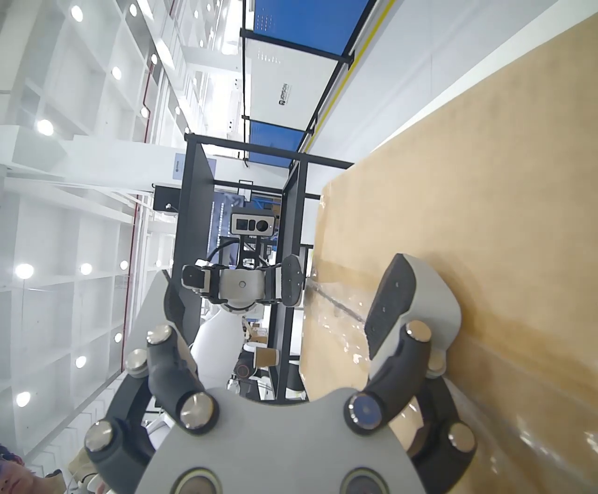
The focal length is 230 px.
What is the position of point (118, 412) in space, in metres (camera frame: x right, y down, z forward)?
(-0.052, 0.048, 0.065)

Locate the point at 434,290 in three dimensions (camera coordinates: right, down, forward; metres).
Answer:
(0.052, 0.014, 0.079)

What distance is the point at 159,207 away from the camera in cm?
320.4

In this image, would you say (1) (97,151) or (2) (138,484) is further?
(1) (97,151)

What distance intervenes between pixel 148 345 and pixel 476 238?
0.414ft

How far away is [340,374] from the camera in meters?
0.177

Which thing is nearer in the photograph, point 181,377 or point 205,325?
point 181,377

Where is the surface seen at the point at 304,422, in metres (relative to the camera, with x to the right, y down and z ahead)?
(0.003, 0.043, 0.056)

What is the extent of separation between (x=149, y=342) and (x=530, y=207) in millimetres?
133

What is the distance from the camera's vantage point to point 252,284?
0.942 ft

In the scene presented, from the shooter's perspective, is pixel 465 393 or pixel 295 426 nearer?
pixel 295 426

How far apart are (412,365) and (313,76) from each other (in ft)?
9.800

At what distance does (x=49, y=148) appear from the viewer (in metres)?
2.702

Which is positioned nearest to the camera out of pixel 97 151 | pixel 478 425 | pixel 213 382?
pixel 478 425

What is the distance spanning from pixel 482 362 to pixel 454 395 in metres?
0.019

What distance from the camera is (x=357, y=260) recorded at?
16.7cm

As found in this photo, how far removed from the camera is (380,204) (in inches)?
5.75

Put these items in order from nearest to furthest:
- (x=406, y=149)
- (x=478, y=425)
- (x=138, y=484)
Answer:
1. (x=138, y=484)
2. (x=478, y=425)
3. (x=406, y=149)

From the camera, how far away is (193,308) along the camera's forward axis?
777 mm

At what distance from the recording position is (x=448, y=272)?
0.095m

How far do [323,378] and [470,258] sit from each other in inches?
6.91

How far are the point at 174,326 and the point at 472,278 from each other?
0.381ft

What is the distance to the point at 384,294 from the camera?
0.093m
